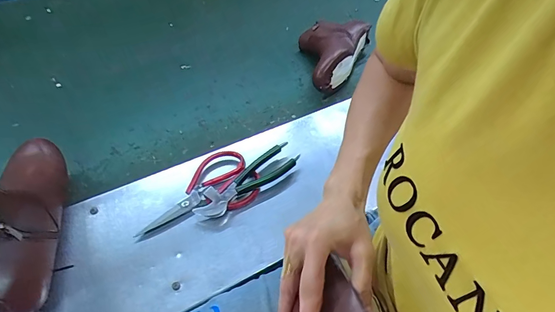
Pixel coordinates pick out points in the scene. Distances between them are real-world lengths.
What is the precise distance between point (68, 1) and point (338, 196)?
811 millimetres

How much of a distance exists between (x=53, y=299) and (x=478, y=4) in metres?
0.553

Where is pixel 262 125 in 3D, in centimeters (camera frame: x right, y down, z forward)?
(-3.1, -6.2, 69.2)

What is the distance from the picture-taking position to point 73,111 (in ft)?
2.386

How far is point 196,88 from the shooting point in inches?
29.01

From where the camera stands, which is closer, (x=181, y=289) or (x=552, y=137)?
(x=552, y=137)

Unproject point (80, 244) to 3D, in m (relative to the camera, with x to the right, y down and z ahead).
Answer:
(-0.283, 0.128, 0.490)

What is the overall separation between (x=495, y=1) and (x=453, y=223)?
12.8 cm

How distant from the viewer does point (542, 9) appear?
0.570 feet

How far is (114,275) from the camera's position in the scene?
46.8 centimetres

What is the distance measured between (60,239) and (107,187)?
11.1cm

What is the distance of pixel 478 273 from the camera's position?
18.0cm

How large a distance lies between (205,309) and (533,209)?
35.8 cm

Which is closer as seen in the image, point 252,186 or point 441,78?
point 441,78

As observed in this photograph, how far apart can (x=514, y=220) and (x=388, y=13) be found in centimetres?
22.2

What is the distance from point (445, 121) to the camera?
8.14 inches

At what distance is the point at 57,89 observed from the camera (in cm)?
71.9

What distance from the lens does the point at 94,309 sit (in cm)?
44.0

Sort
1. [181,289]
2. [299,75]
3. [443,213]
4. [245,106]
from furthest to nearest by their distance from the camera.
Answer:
1. [299,75]
2. [245,106]
3. [181,289]
4. [443,213]

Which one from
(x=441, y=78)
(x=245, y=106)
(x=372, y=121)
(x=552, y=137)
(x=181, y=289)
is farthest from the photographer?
(x=245, y=106)

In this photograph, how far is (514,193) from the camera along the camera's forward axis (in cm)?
17.3

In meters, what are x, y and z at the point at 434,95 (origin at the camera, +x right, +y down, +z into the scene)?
(0.101, -0.039, 0.219)

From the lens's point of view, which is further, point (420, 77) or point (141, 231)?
point (141, 231)
